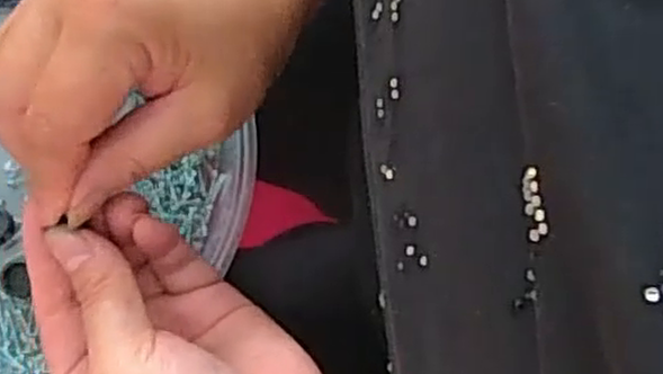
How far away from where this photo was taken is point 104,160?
0.823ft

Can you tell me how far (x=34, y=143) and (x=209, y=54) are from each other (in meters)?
0.060

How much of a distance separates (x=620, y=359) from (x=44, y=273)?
19.6 centimetres

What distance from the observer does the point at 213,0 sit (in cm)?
24.2

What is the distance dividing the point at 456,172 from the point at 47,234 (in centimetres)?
15.2

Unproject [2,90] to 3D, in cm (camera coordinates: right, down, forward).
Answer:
(-10.1, -3.0, 24.0)

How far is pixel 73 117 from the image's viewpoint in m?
0.233

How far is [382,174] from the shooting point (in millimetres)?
200

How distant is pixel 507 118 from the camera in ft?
0.534

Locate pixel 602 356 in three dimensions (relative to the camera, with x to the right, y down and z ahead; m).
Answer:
(0.044, 0.028, 0.141)

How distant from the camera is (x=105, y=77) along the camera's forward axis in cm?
22.9

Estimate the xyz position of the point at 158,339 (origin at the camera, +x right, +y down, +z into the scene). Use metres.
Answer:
(-0.055, 0.048, 0.251)

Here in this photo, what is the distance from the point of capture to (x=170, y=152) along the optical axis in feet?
0.846

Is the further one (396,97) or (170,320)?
(170,320)

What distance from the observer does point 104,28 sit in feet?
0.738

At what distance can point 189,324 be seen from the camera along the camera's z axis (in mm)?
286

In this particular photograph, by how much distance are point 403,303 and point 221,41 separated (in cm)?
10.1

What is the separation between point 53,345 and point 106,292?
0.036 m

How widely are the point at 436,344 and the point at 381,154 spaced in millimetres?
47
